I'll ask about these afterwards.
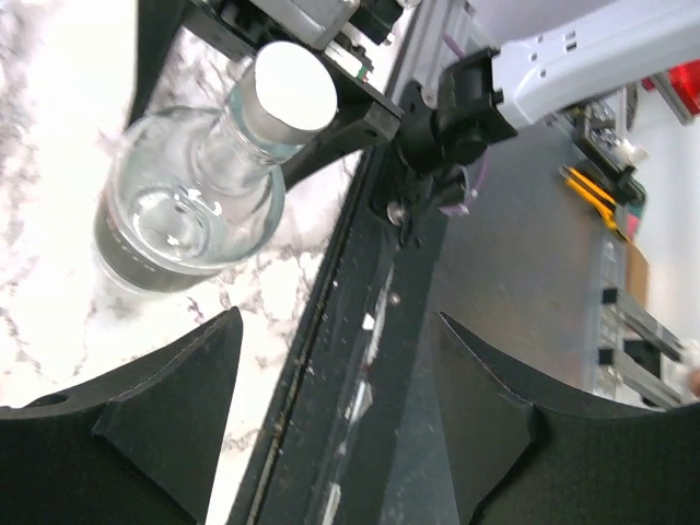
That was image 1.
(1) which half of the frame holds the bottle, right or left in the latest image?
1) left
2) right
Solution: 1)
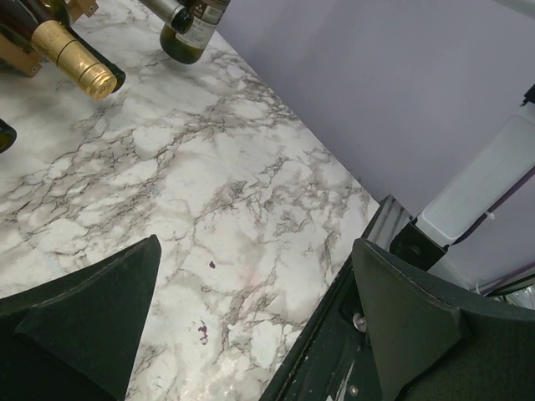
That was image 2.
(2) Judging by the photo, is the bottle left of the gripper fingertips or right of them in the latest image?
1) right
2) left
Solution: 2)
